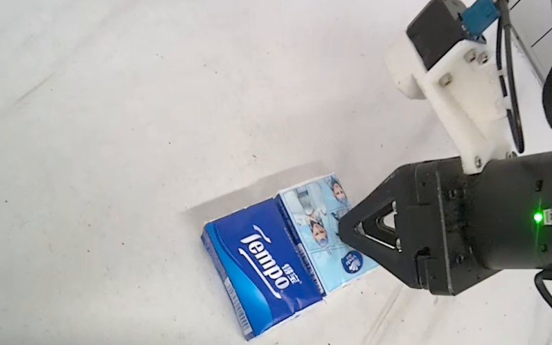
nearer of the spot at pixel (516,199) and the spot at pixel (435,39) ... spot at pixel (516,199)
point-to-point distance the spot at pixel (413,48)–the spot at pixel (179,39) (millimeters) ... 188
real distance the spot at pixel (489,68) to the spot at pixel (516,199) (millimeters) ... 66
